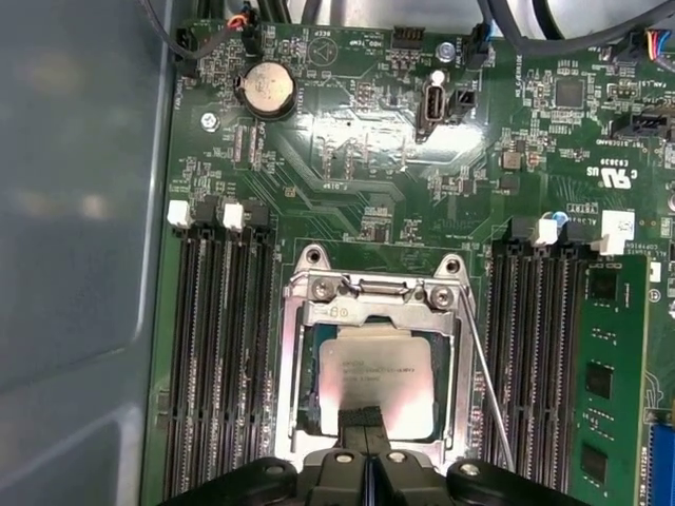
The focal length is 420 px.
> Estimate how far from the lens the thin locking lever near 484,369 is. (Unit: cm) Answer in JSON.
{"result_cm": 16.4}
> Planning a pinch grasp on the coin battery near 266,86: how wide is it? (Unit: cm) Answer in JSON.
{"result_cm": 2.4}
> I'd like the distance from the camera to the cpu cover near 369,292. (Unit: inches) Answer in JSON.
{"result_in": 6.4}
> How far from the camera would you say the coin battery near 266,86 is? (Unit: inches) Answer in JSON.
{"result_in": 6.5}
